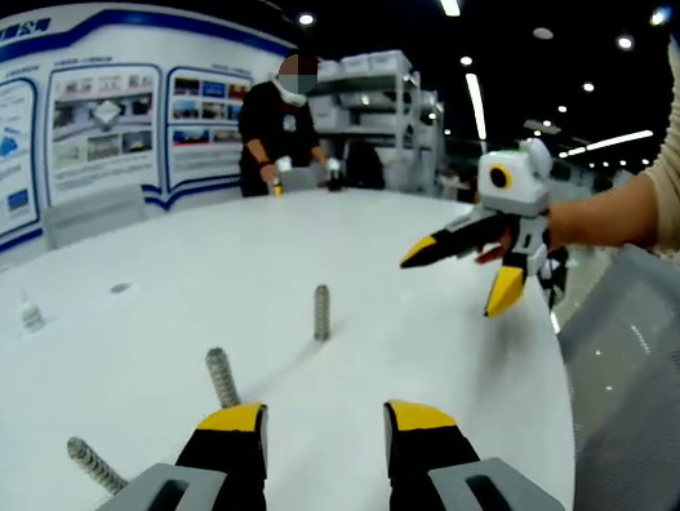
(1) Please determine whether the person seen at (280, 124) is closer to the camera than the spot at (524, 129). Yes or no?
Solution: yes
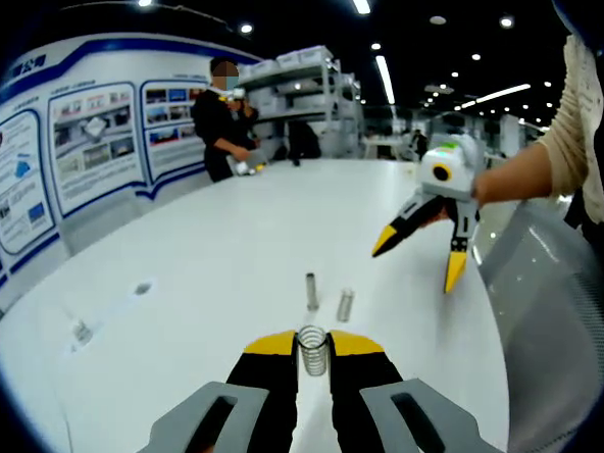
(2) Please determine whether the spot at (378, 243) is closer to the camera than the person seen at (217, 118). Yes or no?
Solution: yes
